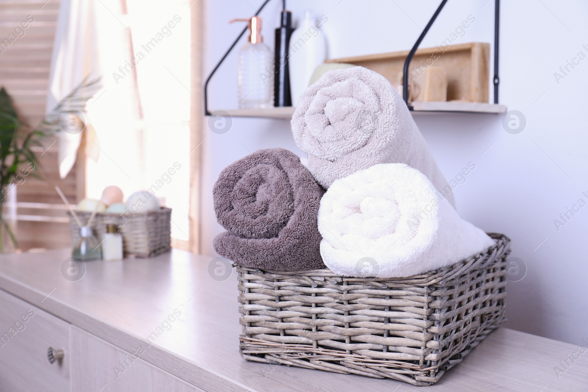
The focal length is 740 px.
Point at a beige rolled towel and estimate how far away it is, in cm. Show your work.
Location: (359, 129)
Edges: (298, 101), (451, 189)
Size in pixels = sqrt((451 - 298)**2 + (189 - 101)**2) = 177 px
Real size ~ 22.1 cm
Depth = focal length * real size / size in pixels = 740 * 22.1 / 177 = 92.4 cm
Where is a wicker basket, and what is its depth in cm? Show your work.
Location: (373, 318)
Edges: (244, 327), (502, 308)
Size in pixels = sqrt((502 - 244)**2 + (327 - 308)**2) = 259 px
Real size ~ 33.0 cm
Depth = focal length * real size / size in pixels = 740 * 33.0 / 259 = 94.3 cm
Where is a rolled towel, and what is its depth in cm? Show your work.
Location: (392, 225)
Edges: (320, 216), (494, 243)
Size in pixels = sqrt((494 - 320)**2 + (243 - 216)**2) = 176 px
Real size ~ 21.1 cm
Depth = focal length * real size / size in pixels = 740 * 21.1 / 176 = 88.7 cm
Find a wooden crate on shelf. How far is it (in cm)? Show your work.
Location: (447, 57)
Edges: (327, 60), (488, 74)
Size in pixels = sqrt((488 - 327)**2 + (74 - 60)**2) = 162 px
Real size ~ 29.2 cm
Depth = focal length * real size / size in pixels = 740 * 29.2 / 162 = 133.4 cm
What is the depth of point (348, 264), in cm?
87.6
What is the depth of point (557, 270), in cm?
122.7
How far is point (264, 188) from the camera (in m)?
0.945
